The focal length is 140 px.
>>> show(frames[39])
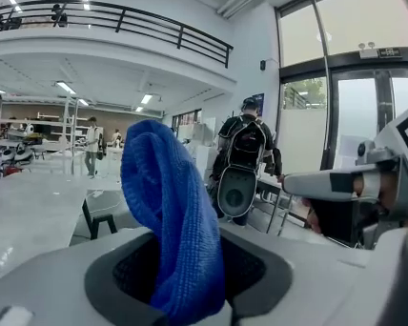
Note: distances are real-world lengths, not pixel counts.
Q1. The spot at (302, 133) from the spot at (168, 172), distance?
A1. 9.0 feet

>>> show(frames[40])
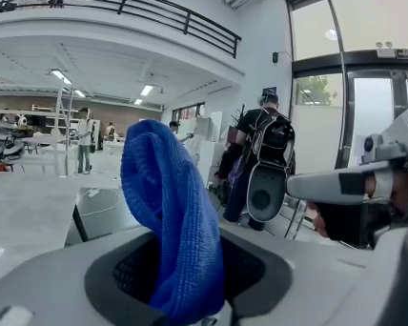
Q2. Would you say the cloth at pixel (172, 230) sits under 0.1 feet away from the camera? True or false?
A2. false

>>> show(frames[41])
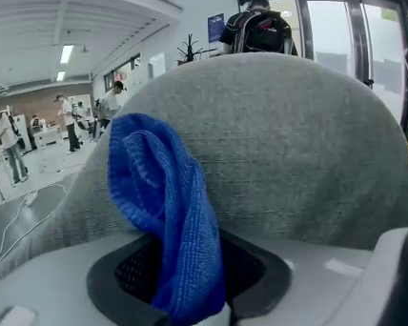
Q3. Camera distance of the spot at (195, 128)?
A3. 0.4 feet

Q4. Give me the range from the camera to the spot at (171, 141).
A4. 0.3 feet

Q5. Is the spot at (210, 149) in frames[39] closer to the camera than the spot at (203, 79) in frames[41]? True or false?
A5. false

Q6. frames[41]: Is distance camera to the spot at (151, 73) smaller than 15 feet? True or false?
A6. true

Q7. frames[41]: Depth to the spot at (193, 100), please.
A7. 0.4 feet

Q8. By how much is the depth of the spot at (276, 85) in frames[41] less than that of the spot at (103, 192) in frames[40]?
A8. 6.0 feet

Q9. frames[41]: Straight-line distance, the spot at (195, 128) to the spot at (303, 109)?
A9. 0.3 feet

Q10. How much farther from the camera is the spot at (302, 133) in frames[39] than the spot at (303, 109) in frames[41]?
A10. 6.9 feet

